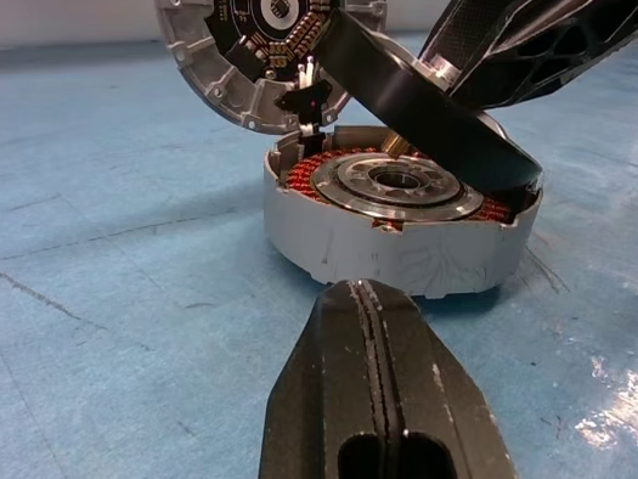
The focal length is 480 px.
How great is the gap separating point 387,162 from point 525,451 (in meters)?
0.115

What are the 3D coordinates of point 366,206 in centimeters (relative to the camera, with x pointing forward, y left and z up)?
(15.6, -1.5, 1.1)

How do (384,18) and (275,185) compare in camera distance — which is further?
(384,18)

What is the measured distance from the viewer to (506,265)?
156 mm

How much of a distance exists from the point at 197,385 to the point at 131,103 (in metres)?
0.268

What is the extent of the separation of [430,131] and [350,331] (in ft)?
0.277

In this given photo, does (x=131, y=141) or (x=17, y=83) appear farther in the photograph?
(x=17, y=83)

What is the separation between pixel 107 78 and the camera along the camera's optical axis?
393 mm

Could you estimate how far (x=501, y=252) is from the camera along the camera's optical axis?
0.152 m

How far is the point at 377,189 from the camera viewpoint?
0.548 feet

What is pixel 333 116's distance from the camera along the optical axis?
0.668 feet

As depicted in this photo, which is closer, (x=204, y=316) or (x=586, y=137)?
(x=204, y=316)

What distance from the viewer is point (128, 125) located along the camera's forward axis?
29.8 centimetres

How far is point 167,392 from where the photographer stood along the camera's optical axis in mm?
125

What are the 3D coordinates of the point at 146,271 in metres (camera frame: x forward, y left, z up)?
(0.169, 0.061, -0.011)

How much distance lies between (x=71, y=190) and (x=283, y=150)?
0.105 m

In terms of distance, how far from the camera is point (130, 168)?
0.801 feet

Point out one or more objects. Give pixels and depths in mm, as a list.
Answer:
- motor housing (406, 243): 143 mm
- lid (265, 29): 185 mm
- spoked rotor (416, 99): 136 mm
